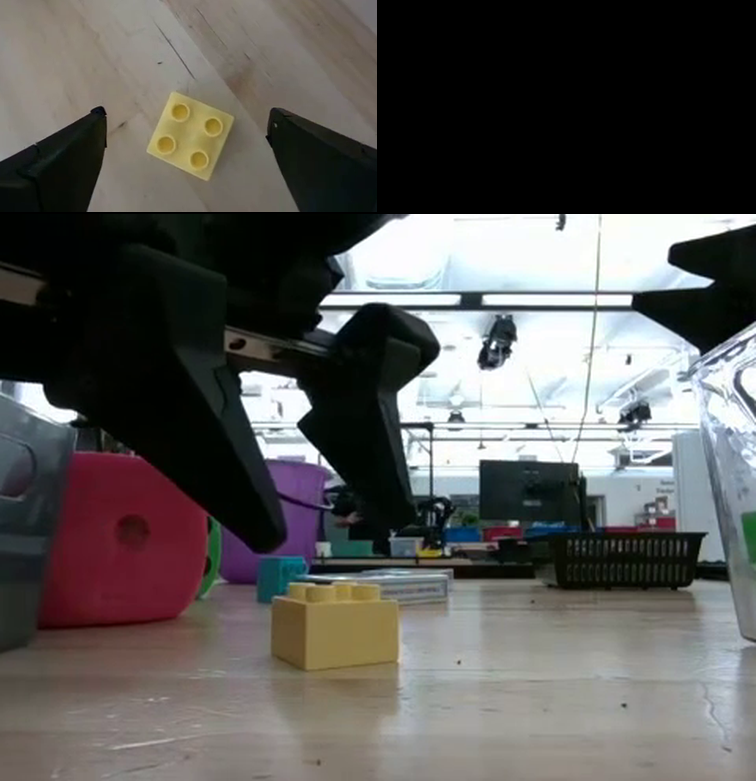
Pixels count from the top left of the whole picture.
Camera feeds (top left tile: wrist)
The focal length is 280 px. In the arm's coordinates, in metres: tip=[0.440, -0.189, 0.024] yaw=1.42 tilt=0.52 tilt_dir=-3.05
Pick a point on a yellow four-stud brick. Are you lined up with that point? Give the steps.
Yellow four-stud brick: pixel (190, 136)
Where the gripper would land: (193, 118)
Offset right in the picture ~ -0.002 m
Offset up in the picture ~ -0.008 m
Picture right, in the arm's axes = (cos(yaw), sin(yaw)) = (cos(1.42), sin(1.42)) = (0.150, 0.989)
Picture up, in the arm's axes = (-sin(yaw), cos(yaw)) = (-0.989, 0.150)
Move = offset right * picture right + offset up * picture up = -0.002 * (0.150, 0.989) + (-0.008) * (-0.989, 0.150) = (0.008, -0.003) m
New position = tip + move = (0.440, -0.189) + (0.008, -0.003) = (0.448, -0.192) m
Length of the move = sqrt(0.008**2 + (-0.003)**2) = 0.009 m
Lined up (within 0.02 m)? 0.009 < 0.02, so yes
